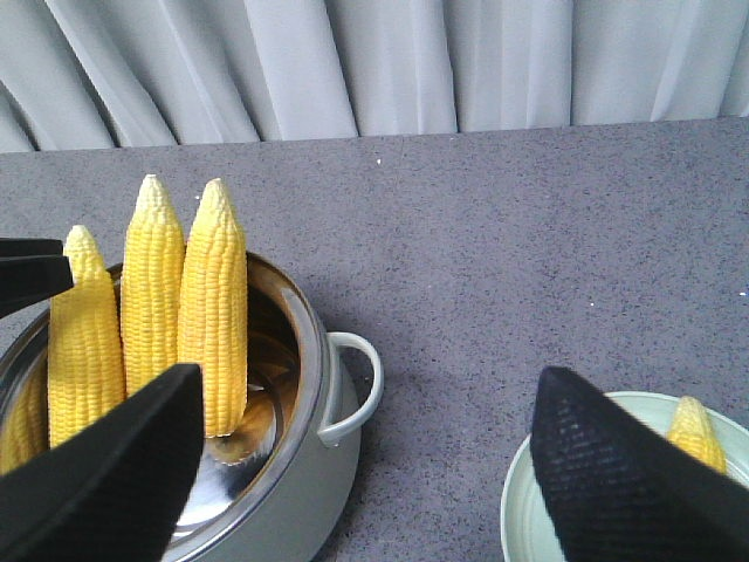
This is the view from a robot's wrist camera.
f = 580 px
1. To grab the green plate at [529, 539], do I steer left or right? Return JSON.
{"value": "right"}
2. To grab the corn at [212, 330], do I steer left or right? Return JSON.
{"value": "left"}
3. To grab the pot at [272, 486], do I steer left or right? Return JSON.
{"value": "left"}
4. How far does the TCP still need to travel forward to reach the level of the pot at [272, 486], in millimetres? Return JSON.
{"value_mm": 155}
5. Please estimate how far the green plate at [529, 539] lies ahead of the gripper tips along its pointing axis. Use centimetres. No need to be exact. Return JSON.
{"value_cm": 20}
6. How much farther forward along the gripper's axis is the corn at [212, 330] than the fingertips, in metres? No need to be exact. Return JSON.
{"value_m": 0.25}
